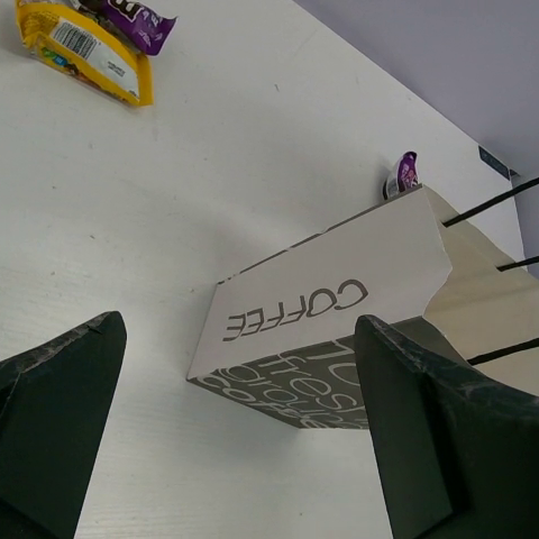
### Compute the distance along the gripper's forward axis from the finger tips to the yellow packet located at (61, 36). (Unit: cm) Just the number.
28.2

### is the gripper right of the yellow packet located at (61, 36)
Yes.

